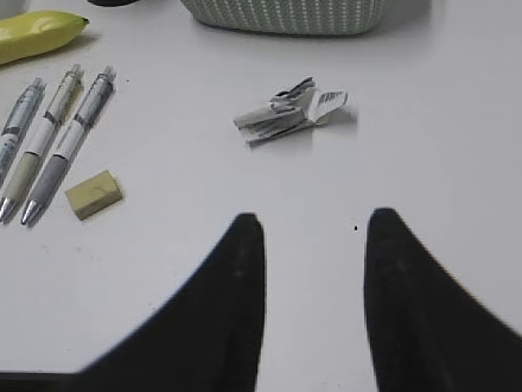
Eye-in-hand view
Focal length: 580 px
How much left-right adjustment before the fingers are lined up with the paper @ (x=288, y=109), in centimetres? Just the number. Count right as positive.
-1.4
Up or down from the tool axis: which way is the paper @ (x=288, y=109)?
down
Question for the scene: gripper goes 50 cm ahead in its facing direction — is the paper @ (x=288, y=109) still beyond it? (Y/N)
N
